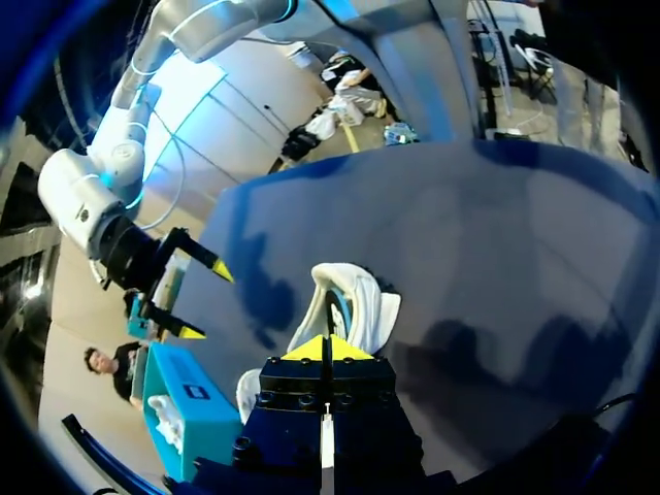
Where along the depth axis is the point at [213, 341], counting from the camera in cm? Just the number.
49.1

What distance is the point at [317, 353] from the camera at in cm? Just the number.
9.0

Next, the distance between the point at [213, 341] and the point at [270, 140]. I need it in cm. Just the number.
228.5

